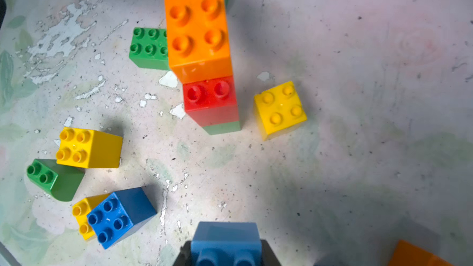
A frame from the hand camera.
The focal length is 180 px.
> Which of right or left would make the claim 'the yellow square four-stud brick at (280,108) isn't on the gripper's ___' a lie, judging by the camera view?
Right.
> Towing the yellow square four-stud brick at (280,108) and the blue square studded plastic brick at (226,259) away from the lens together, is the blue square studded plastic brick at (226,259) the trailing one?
Yes.
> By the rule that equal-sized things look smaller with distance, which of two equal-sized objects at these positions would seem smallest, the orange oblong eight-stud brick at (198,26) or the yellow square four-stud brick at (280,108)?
The yellow square four-stud brick.
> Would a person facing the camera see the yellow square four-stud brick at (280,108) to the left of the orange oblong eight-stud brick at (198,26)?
Yes.
